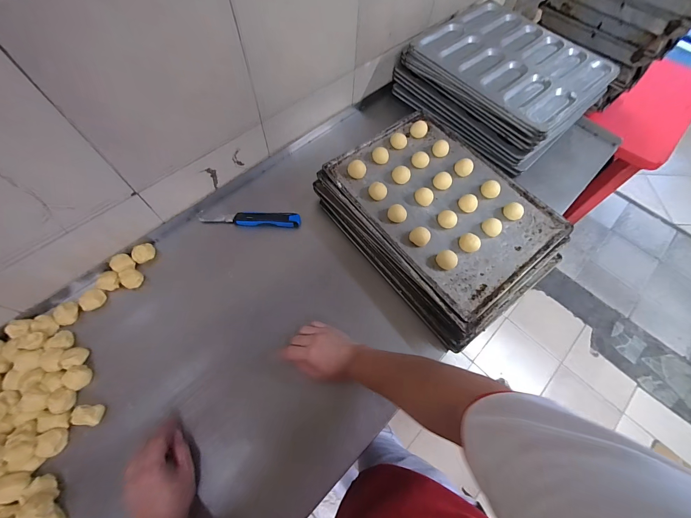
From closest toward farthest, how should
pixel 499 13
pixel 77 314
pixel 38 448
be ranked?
pixel 38 448 < pixel 77 314 < pixel 499 13

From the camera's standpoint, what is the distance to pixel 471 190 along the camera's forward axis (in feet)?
2.174

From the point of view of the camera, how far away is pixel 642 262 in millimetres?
1713

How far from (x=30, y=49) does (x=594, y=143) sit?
124.0 centimetres

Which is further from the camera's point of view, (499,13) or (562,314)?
(562,314)

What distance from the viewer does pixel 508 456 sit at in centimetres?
21.8

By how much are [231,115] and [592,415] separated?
1.801 metres

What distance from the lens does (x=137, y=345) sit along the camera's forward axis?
22.31 inches

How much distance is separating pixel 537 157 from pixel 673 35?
68.7 cm

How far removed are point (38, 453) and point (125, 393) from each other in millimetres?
136

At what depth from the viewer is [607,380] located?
135.9 cm

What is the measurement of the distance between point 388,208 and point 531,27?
27.67 inches

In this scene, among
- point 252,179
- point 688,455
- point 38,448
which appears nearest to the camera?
point 38,448

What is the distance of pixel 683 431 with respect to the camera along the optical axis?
128.6 cm

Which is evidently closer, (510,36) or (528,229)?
(528,229)

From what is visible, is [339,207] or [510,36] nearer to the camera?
[339,207]

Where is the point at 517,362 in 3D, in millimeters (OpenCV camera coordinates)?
(823, 498, 1402)

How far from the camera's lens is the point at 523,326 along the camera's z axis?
1.459 metres

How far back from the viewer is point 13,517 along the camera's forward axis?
0.431 metres

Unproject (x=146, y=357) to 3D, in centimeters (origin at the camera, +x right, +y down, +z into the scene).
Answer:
(-37.7, 18.6, 55.3)

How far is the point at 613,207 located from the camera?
6.219 feet

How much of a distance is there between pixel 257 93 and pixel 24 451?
0.749 m

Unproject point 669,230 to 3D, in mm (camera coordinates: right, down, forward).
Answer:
(2077, -180, 1870)
